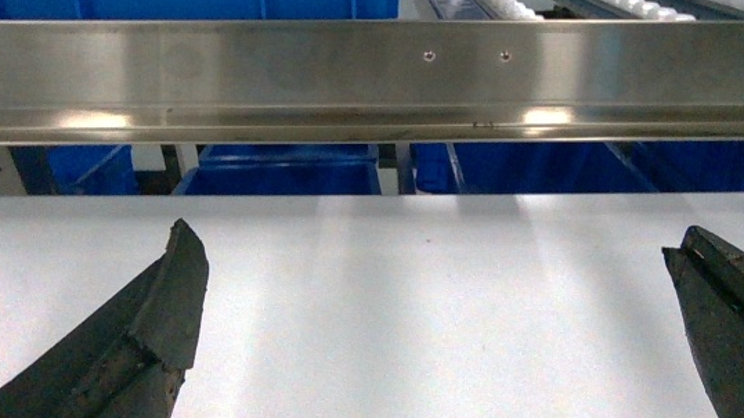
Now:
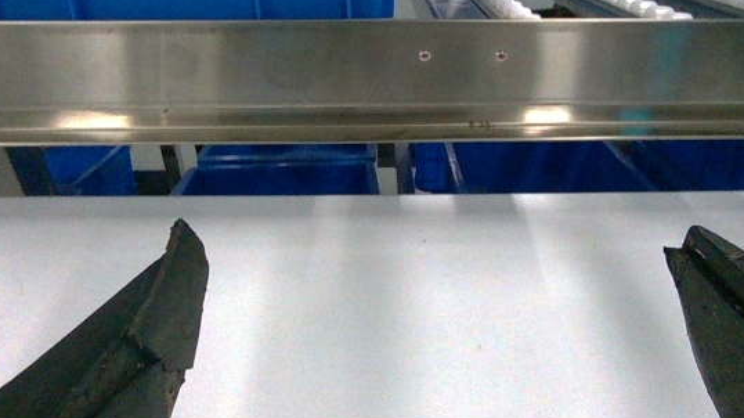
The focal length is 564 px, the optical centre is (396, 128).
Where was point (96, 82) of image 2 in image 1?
[100, 81]
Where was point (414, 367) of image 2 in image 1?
[417, 367]
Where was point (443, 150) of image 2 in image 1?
[444, 150]
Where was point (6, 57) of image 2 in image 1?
[11, 56]
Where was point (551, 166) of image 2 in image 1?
[551, 168]
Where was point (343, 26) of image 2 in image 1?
[348, 27]
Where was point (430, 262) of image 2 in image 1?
[433, 262]
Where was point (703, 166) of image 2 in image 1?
[703, 168]
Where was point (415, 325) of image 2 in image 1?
[418, 325]
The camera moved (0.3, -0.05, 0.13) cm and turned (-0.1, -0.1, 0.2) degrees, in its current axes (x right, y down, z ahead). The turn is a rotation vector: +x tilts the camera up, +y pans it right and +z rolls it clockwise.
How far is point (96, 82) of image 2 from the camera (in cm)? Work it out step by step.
In image 1: (100, 81)
Lens distortion: small
Without the rotation = (100, 81) rotated by (0.1, 0.1, -0.2) degrees = (101, 81)
Shift in x = 101 - 96 = 5 px, too small to triangulate
Estimated depth ≈ 41.9 cm
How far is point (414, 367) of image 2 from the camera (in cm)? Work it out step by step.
In image 1: (417, 367)
Lens distortion: small
Without the rotation = (417, 367) rotated by (0.1, 0.1, -0.2) degrees = (419, 366)
Shift in x = 419 - 414 = 5 px, too small to triangulate
Estimated depth ≈ 37.4 cm
